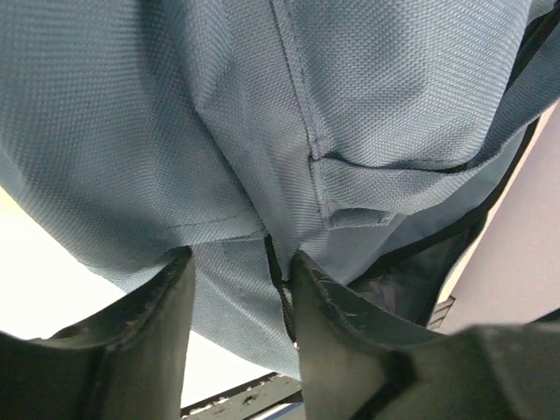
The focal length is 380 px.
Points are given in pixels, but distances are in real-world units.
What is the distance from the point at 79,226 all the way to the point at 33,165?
24mm

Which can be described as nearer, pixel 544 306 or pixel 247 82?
pixel 247 82

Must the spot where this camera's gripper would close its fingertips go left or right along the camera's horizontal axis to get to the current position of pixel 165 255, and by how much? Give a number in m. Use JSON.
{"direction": "left", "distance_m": 0.026}

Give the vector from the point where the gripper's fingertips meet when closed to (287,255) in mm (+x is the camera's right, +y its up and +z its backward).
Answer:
(18, 0, -3)

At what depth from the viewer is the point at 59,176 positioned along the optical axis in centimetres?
9.0

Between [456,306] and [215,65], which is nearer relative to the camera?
[215,65]

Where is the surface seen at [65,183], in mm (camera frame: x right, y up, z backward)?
(-55, 7, -92)

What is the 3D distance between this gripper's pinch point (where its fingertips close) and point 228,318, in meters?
0.037

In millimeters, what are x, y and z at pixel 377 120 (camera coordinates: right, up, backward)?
(28, 27, -114)

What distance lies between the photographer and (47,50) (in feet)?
0.235

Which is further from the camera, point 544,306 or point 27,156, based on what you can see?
point 544,306

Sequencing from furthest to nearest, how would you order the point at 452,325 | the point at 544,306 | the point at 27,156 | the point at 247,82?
the point at 452,325 > the point at 544,306 > the point at 247,82 > the point at 27,156

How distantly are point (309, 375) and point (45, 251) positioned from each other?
11.0 centimetres

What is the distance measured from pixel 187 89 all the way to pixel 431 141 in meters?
0.081

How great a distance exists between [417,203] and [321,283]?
0.201ft

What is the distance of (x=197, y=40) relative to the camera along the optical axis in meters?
0.087

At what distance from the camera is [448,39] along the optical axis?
4.03 inches

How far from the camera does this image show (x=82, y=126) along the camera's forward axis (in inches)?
3.39

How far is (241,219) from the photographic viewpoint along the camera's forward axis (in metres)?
0.135

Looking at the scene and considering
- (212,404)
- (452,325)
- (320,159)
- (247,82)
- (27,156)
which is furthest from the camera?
(452,325)

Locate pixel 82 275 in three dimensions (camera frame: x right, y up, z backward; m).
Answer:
(-0.084, -0.028, -0.153)

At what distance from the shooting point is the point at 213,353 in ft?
0.839

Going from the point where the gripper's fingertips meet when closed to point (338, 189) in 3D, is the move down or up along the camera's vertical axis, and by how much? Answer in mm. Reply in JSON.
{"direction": "up", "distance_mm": 26}

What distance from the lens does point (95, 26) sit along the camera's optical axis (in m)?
0.076

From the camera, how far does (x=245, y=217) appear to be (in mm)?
136

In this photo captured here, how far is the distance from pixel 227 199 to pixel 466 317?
0.836 m

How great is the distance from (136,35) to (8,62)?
28mm
